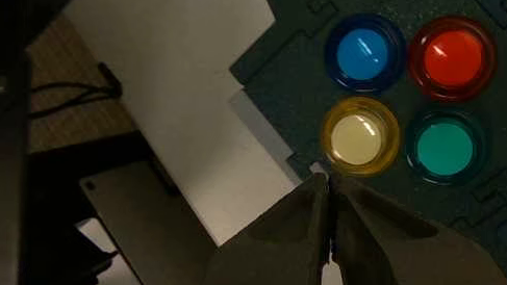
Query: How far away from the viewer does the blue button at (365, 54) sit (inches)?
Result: Close to 6.8 in.
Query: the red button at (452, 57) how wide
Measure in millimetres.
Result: 32 mm, roughly.
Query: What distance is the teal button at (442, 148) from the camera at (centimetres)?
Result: 16.6 cm.
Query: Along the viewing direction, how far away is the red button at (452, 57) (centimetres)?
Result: Its depth is about 16.3 cm.
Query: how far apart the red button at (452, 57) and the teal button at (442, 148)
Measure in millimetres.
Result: Looks like 34 mm.
